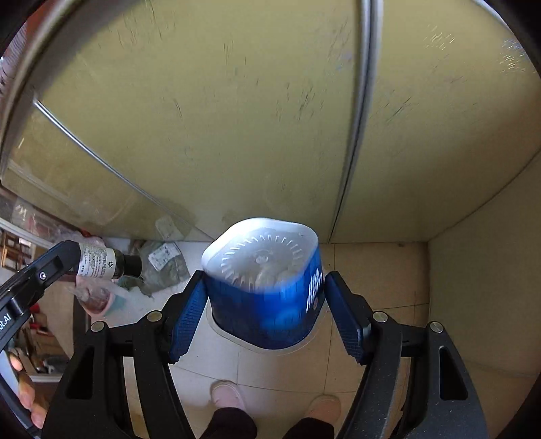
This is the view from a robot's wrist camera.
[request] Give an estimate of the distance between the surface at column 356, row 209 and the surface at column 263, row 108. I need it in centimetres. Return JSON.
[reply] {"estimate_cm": 21.0}
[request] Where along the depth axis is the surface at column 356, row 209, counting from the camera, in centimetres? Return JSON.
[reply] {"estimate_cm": 28.1}
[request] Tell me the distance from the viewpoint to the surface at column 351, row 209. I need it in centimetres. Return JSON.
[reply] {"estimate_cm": 28.2}
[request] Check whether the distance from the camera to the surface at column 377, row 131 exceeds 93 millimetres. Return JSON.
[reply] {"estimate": true}
